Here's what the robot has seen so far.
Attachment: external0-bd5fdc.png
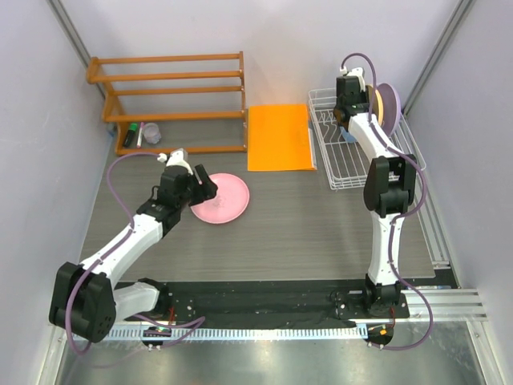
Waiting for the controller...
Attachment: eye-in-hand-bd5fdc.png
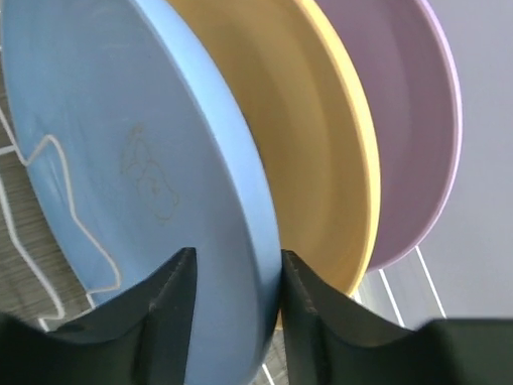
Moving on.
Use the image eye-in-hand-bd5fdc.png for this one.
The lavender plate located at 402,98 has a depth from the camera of 18.6 centimetres.
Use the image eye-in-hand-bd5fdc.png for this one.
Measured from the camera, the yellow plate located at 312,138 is 15.1 centimetres away.
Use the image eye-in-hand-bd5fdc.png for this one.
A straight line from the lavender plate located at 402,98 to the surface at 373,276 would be 28.1 centimetres long.
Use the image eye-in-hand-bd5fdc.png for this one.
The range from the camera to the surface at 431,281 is 39.5 centimetres.
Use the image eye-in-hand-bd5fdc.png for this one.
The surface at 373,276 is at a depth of 42.6 centimetres.
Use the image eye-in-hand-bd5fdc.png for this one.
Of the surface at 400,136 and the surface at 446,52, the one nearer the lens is the surface at 446,52.
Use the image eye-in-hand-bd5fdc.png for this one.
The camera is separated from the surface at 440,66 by 16.7 centimetres.
